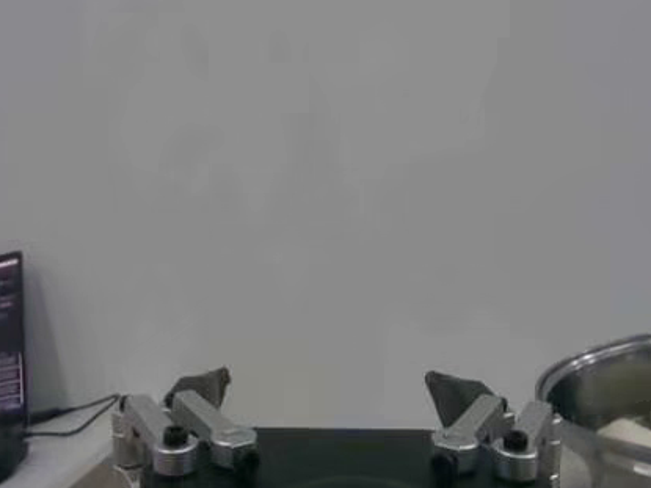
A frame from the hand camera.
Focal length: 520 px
Less than 100 centimeters between the lens and the spot at (636, 47)? Answer: Yes
From where this photo was taken, how far away is the spot at (152, 179), in cm? Just the number. Answer: 74.6
Is the separation between the spot at (110, 99) and the camera under 200 centimeters? Answer: Yes
Let me know the depth of the spot at (265, 66). (Unit: cm) Just the number. Answer: 72.0
Estimate how far from the lens the spot at (16, 16) is. (Unit: cm) Just the number. Answer: 77.6
